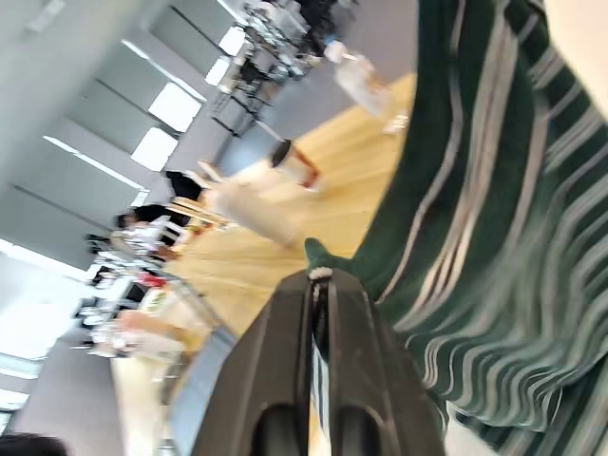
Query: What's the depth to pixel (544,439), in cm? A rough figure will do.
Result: About 22 cm from the camera.
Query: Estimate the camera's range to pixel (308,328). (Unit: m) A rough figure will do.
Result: 0.07 m from the camera.
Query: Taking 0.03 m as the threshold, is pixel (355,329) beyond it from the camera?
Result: Yes.
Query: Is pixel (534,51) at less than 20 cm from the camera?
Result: Yes.
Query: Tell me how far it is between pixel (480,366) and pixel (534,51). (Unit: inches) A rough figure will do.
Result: Around 6 in, point to point.
